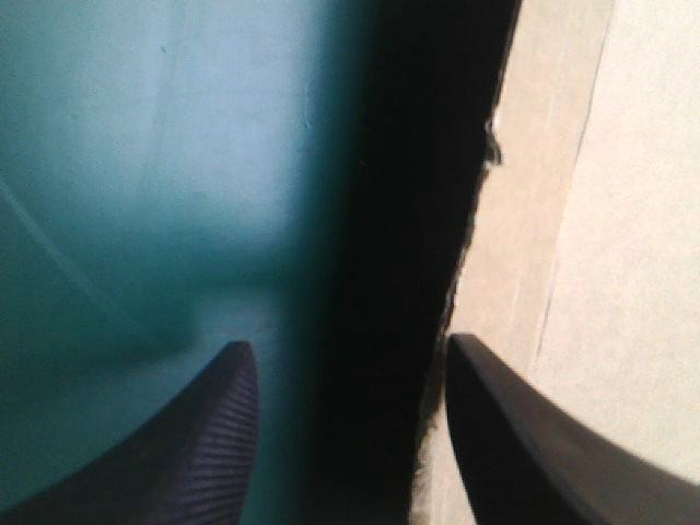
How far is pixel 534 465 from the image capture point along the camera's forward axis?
0.070 metres

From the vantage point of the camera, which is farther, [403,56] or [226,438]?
[403,56]

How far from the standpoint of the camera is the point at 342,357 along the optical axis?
0.161m

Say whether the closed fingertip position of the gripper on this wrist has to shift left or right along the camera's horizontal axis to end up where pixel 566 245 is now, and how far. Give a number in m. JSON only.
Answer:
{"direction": "right", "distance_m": 0.082}

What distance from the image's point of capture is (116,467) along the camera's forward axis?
0.235ft

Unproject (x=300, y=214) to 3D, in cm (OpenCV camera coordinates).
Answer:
(-1.2, -0.6, 14.6)

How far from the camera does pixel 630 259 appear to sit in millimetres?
230

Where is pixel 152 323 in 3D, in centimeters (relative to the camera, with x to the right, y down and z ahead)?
(-4.7, 2.1, 13.2)

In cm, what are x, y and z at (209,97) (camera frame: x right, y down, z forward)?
(-3.2, -3.3, 12.8)

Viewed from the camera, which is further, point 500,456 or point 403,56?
point 403,56

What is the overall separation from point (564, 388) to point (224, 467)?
177 mm

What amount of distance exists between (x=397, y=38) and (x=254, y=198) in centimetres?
5.9

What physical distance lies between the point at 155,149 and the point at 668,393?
0.881 ft

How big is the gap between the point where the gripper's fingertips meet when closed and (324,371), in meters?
0.041

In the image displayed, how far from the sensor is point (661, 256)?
9.44 inches

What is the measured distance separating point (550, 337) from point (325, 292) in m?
0.109

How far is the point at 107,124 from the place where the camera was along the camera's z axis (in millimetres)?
119

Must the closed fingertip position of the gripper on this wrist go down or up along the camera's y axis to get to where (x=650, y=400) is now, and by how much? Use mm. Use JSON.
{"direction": "down", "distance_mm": 48}

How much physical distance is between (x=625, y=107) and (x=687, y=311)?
4.58 inches

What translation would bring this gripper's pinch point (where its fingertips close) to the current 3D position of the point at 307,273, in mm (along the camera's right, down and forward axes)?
(-12, -21, 31)

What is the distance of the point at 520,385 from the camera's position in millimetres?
93

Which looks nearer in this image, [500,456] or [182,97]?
[500,456]

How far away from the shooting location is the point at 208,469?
0.083m

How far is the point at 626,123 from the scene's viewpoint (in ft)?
0.685
